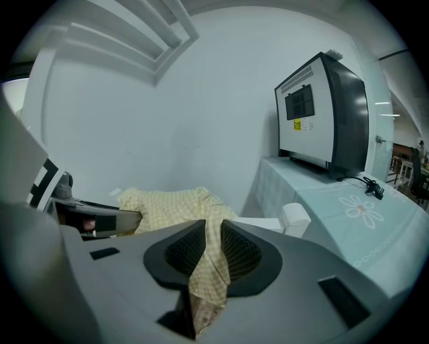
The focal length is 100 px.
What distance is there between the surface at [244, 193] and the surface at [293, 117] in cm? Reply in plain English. Going straight from the surface at [244, 193] to the surface at [293, 117] covers 71.4 cm.
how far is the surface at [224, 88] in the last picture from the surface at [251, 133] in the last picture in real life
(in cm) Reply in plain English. As the crow flies, the surface at [251, 133] in the last picture to the surface at [224, 88] in the last picture is 42.8 cm.
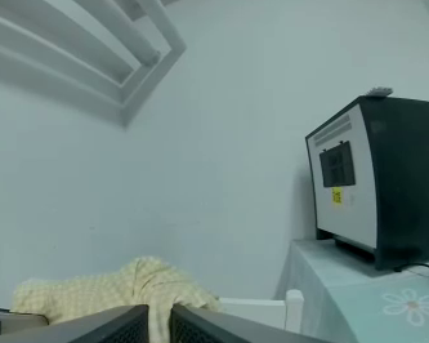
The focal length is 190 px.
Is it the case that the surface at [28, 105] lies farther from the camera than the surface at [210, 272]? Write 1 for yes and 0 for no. 0
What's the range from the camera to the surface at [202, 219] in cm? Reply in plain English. From the viewpoint of this photo, the surface at [202, 219] is 110.1 cm away.
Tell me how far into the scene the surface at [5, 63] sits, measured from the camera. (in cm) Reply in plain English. Seen from the camera, the surface at [5, 63] lies at a depth of 50.7 cm.
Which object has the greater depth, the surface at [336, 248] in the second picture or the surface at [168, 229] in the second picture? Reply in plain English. As for the surface at [336, 248] in the second picture and the surface at [168, 229] in the second picture, the farther away is the surface at [168, 229] in the second picture.
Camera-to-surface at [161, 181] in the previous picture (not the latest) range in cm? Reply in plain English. The distance between the lens and the surface at [161, 181] in the previous picture (not the latest) is 94.0 cm.
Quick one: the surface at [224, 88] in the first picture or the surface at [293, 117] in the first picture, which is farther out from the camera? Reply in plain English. Of the surface at [293, 117] in the first picture and the surface at [224, 88] in the first picture, the more distant from the viewpoint is the surface at [224, 88] in the first picture.
